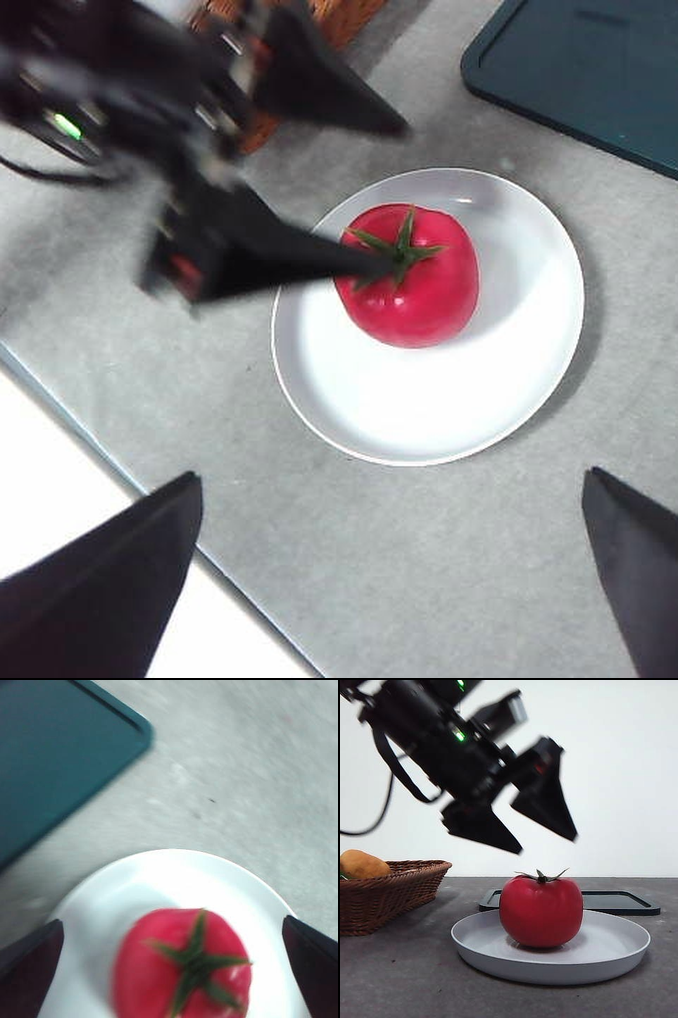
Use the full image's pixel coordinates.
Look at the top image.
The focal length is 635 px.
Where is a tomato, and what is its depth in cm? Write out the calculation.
Pixel: (411, 277)
Endpoints: (397, 346), (419, 207)
Span in the image = sqrt((419 - 397)^2 + (346 - 207)^2) = 141 px
Actual span ≈ 7.4 cm
Depth = focal length * actual span / span in the image = 635 * 7.4 / 141 = 33.3 cm
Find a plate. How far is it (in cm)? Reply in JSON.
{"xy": [496, 383], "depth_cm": 35.2}
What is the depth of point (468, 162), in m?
0.415
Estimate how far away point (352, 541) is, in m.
0.349
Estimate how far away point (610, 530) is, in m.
0.108
